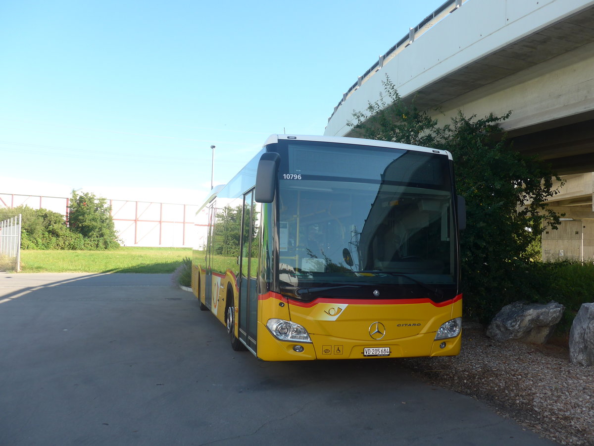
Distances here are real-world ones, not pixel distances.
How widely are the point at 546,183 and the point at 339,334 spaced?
7.83 m

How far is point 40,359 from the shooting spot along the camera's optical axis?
24.9ft

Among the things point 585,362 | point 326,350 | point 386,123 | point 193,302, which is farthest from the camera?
point 193,302

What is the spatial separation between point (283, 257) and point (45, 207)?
57827 mm

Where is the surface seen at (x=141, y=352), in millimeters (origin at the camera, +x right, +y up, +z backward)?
(-2432, -2022, -8164)

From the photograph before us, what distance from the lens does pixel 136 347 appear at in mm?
8539

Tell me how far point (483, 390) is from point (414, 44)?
8.62 meters

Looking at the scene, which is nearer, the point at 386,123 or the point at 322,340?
the point at 322,340

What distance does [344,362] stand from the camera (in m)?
7.64

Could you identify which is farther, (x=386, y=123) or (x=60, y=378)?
(x=386, y=123)

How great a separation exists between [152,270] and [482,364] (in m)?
23.5

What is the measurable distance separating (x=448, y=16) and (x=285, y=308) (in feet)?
26.2

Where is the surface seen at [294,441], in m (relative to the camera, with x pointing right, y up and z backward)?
(-0.02, -1.89, -4.52)

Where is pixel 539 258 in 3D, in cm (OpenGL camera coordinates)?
(558, -81, -1203)

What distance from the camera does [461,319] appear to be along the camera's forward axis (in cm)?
646

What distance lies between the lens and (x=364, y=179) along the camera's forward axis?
6441 mm

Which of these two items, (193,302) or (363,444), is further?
(193,302)

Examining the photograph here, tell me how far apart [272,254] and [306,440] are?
220 centimetres

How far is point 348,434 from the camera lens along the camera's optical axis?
4691 millimetres

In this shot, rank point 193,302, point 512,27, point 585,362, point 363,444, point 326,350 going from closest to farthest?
point 363,444
point 326,350
point 585,362
point 512,27
point 193,302

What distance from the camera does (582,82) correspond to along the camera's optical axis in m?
9.24

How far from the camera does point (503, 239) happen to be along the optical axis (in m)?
9.59

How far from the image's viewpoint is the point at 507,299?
9.92 metres
